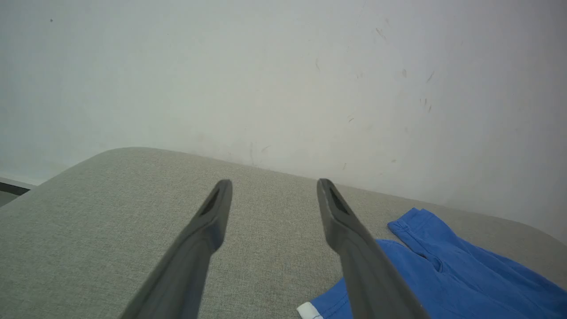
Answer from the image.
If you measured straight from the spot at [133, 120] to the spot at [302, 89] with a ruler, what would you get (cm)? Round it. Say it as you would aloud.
Forty-seven centimetres
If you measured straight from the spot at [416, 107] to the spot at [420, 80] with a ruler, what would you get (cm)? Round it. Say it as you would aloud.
Six centimetres
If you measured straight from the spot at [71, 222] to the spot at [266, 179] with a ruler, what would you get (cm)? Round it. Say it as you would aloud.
Twenty-eight centimetres
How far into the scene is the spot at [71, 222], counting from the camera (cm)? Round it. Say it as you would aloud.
Twenty-five centimetres
